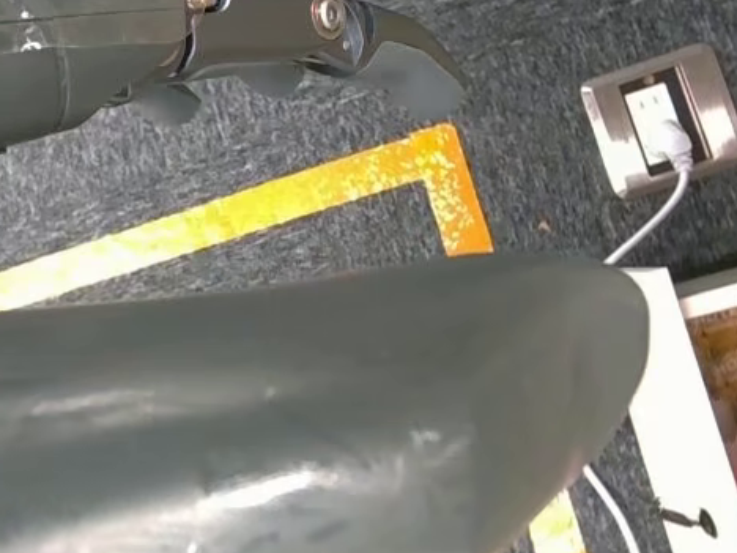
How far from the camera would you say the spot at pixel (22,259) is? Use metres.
Somewhere near 0.679 m.

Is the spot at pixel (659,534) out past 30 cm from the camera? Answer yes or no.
yes

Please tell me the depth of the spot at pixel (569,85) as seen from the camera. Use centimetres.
I'd estimate 67.2 cm.

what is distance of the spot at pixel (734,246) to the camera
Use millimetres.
It's about 673 mm away.

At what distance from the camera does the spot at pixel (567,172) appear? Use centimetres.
67.4 cm, roughly.

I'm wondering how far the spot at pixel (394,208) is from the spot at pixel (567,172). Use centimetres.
roughly 16.5 cm

